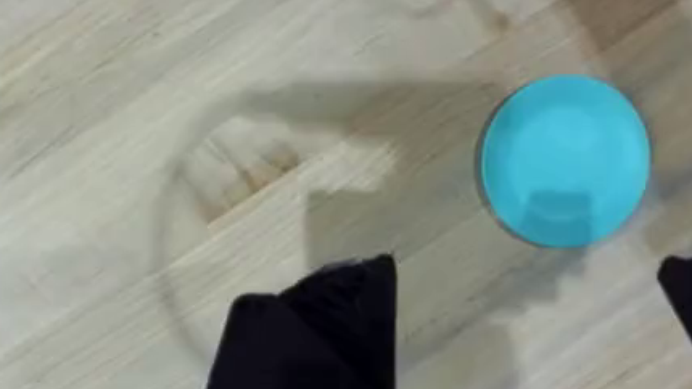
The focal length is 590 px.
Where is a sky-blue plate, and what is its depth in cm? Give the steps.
Position in the image: (564, 148)
Endpoints: (478, 161), (649, 161)
Apparent size = 649 - 478 = 171 px
Actual size ≈ 11.6 cm
Depth = focal length × actual size / apparent size = 590 × 11.6 / 171 = 40.0 cm
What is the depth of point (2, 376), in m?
0.39
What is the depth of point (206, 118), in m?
0.38
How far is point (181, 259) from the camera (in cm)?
38.8
